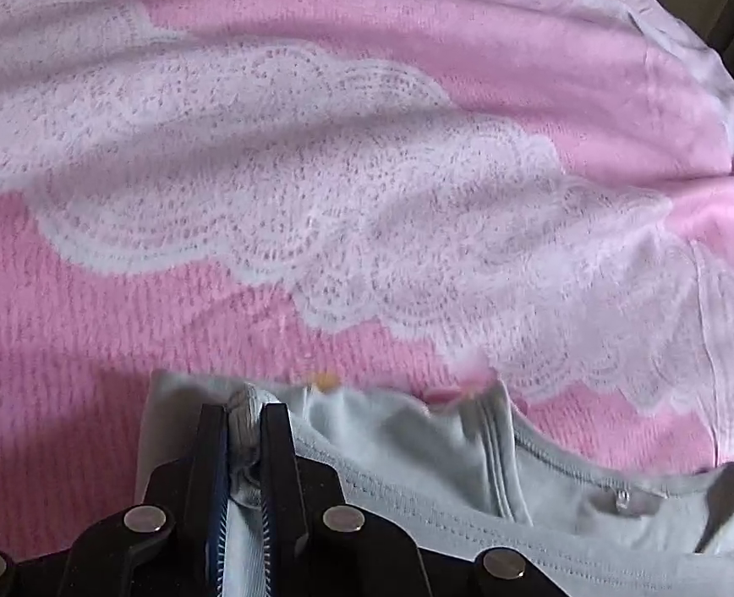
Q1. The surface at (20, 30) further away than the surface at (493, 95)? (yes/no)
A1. no

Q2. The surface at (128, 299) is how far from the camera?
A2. 13.7 cm

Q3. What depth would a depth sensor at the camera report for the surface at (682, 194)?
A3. 27.9 cm

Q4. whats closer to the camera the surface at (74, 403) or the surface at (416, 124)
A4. the surface at (74, 403)

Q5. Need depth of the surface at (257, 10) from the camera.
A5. 21.1 cm

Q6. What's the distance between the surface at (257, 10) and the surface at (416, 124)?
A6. 9.2 cm

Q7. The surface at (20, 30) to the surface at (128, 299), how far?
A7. 13.5 cm

